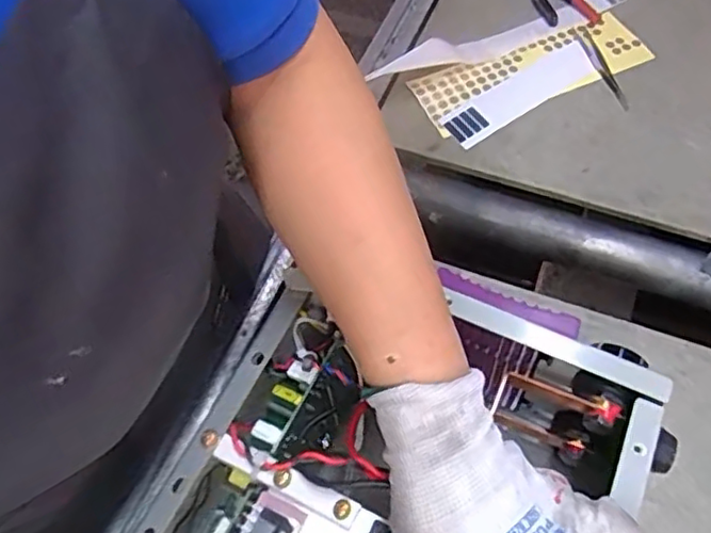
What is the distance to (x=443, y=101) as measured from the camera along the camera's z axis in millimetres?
662

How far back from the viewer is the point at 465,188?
0.626m

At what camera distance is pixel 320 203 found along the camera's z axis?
12.73 inches

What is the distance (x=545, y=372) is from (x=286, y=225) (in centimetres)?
19.3

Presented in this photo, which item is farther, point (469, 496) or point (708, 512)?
point (708, 512)

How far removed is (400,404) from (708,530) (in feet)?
0.956

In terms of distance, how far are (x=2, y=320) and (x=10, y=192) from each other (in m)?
0.041

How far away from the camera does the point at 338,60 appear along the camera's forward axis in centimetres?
33.5

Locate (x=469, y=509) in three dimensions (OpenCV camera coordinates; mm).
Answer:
(50, 105, 296)

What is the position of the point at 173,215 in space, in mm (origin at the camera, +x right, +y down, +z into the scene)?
(-70, -20, 265)

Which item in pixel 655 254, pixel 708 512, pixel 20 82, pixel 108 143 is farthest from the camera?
pixel 655 254

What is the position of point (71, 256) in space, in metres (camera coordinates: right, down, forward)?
(-0.092, -0.004, 0.228)

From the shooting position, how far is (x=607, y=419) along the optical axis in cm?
37.9

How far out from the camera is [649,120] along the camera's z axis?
634mm

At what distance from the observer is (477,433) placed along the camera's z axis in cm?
31.2

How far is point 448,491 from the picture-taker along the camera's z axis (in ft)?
0.977

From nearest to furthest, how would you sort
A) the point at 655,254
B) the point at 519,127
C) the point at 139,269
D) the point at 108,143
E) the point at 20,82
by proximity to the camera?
the point at 20,82 < the point at 108,143 < the point at 139,269 < the point at 655,254 < the point at 519,127

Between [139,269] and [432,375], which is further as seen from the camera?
[432,375]

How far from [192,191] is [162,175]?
0.018 metres

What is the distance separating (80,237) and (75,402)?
77 millimetres

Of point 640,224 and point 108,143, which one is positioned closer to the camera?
point 108,143

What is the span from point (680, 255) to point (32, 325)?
0.524 metres

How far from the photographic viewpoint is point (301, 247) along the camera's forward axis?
34.0 centimetres
